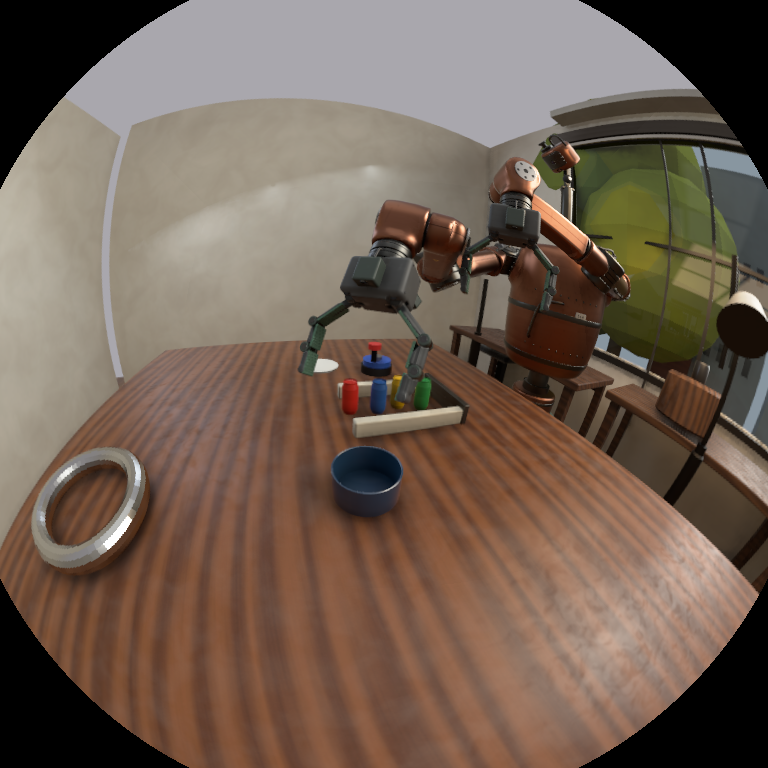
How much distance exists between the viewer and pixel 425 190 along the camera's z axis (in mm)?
2137

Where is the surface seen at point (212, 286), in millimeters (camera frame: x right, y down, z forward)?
(-1561, -887, 1888)

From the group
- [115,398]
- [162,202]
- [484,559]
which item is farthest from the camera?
[162,202]

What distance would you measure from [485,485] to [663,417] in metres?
1.228

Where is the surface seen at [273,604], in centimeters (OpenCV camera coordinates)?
(-12.9, 25.8, 20.6)

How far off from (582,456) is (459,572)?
1.552ft

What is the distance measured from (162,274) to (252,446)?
2.419m

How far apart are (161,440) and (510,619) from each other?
0.716 meters

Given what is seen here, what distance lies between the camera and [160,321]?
1.794m

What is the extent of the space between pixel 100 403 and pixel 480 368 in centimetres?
437.2

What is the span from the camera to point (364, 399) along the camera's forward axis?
715 millimetres

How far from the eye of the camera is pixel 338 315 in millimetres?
367

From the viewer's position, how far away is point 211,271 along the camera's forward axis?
6.002 ft

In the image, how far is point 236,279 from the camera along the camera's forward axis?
1951 mm

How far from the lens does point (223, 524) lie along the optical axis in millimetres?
295

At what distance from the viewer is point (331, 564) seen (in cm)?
27.5

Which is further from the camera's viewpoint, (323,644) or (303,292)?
(303,292)

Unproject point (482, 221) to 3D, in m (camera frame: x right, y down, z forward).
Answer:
(1.148, -1.894, 2.465)

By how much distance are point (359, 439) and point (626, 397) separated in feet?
4.475

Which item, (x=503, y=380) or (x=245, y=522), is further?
(x=503, y=380)

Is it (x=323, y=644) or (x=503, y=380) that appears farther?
(x=503, y=380)

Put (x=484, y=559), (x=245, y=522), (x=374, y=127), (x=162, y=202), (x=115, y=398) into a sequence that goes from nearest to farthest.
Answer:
(x=484, y=559) < (x=245, y=522) < (x=115, y=398) < (x=162, y=202) < (x=374, y=127)

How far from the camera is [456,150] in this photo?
6.540 ft
